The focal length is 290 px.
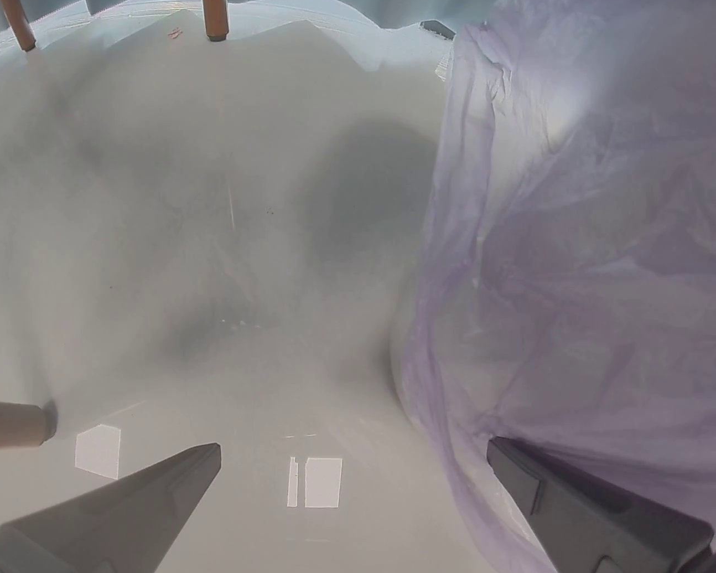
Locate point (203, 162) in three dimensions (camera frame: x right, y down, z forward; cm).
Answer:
(-12.3, -10.2, 20.5)

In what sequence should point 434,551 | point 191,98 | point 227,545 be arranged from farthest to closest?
1. point 191,98
2. point 434,551
3. point 227,545

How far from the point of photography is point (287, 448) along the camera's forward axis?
16.2 centimetres

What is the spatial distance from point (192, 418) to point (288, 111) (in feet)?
0.871

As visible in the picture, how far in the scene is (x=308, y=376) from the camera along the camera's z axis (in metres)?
0.180

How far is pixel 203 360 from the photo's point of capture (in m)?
0.165

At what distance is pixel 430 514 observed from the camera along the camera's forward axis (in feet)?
0.557

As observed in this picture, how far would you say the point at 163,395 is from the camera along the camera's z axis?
0.151m

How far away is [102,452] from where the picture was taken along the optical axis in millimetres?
127

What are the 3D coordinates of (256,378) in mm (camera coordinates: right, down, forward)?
(-64, 58, 171)

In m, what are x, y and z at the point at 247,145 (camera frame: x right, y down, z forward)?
(-0.092, -0.119, 0.220)

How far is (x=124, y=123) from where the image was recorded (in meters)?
0.196

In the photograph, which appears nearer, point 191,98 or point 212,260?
point 212,260

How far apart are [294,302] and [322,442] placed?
0.311ft

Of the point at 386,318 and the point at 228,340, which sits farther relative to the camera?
the point at 386,318

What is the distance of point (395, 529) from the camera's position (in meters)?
0.160

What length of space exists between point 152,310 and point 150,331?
0.047 ft

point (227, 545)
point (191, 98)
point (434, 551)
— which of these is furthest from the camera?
point (191, 98)

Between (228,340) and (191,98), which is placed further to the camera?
(191,98)

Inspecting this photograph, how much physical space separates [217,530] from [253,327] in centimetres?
13.6

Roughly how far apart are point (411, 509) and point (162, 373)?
0.634 feet

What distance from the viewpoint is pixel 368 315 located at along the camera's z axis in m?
0.204

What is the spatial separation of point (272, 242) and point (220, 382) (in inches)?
4.01
